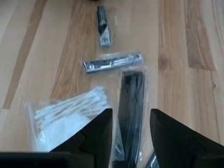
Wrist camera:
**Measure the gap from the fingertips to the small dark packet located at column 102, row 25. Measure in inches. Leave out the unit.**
7.6

